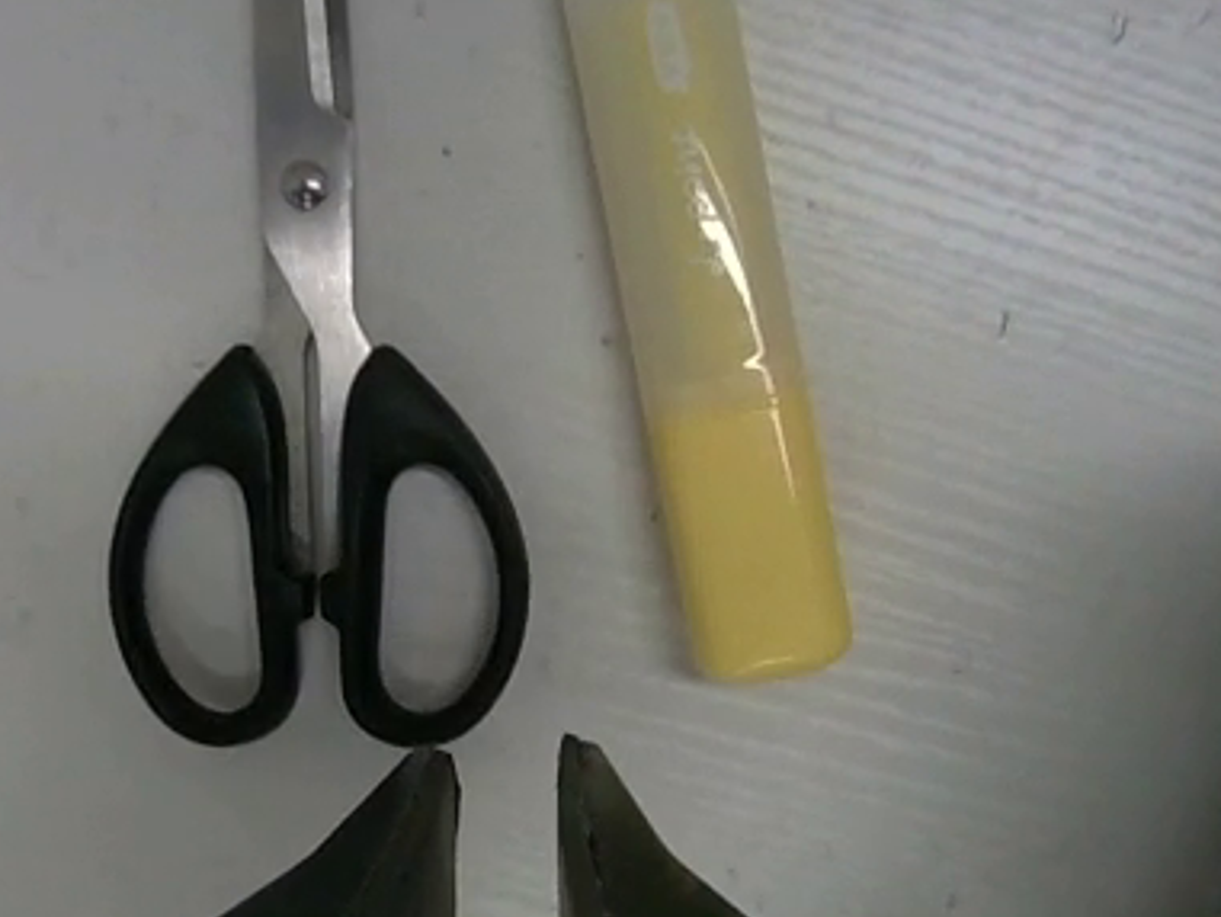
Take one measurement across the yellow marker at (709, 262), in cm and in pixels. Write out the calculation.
True span: about 2.3 cm
Endpoints: (618, 280), (776, 250)
Span in the image = sqrt((776 - 618)^2 + (280 - 250)^2) = 161 px
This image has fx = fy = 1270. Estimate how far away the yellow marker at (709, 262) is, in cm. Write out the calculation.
Distance from the camera = focal length * true span / span in the image = 1270 * 2.3 / 161 = 18.1 cm
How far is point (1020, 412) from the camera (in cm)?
19.4
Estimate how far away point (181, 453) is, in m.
0.196
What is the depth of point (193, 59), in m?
0.190
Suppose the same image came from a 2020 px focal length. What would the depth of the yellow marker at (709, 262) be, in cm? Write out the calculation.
Distance from the camera = focal length * true span / span in the image = 2020 * 2.3 / 161 = 28.9 cm
